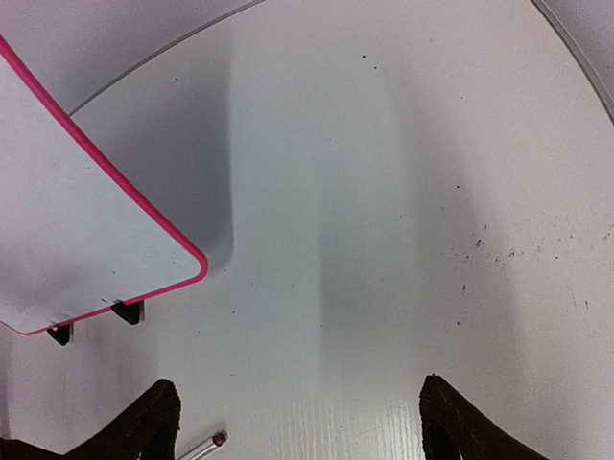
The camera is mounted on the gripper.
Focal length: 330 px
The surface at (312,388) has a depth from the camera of 227 mm.
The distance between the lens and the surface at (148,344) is 298 mm.
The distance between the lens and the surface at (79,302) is 289 mm.
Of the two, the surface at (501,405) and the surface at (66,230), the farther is the surface at (66,230).
